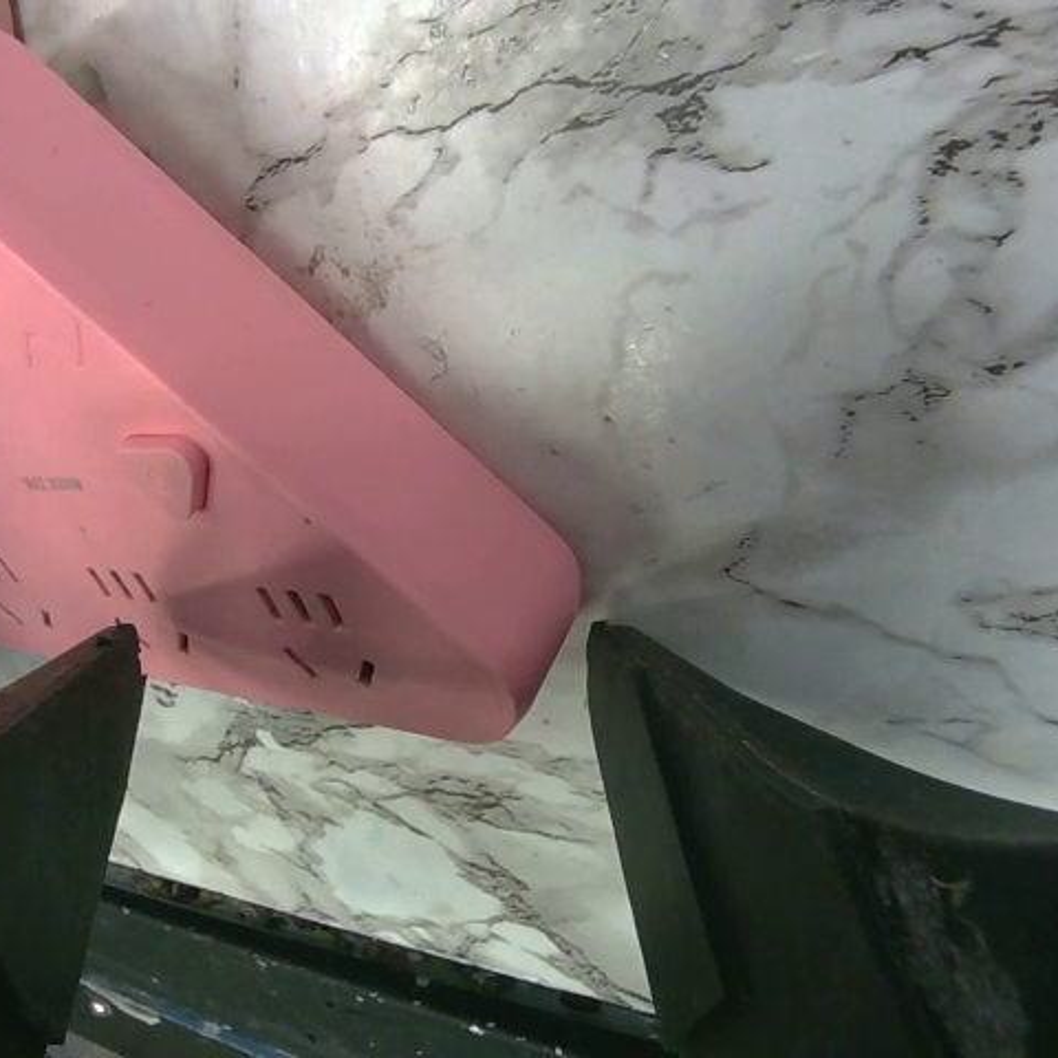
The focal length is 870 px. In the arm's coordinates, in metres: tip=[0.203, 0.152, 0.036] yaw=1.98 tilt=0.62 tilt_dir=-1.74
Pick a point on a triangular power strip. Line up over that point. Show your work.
Triangular power strip: at (135, 435)
Going straight down, the gripper lands at: (369, 648)
Error right in the image ≈ -0.026 m
Error up in the image ≈ 0.042 m
Image right, in the arm's axes = (cos(yaw), sin(yaw)) = (cos(1.98), sin(1.98)) = (-0.398, 0.917)
Image up, in the arm's axes = (-sin(yaw), cos(yaw)) = (-0.917, -0.398)
Move = error right × image right + error up × image up = -0.026 × (-0.398, 0.917) + 0.042 × (-0.917, -0.398) = (-0.028, -0.041) m
Target = tip + move = (0.203, 0.152) + (-0.028, -0.041) = (0.175, 0.111) m
Length of the move = √((-0.028)² + (-0.041)²) = 0.050 m
Lined up before the move (within 0.02 m)? 0.050 ≥ 0.02, so no
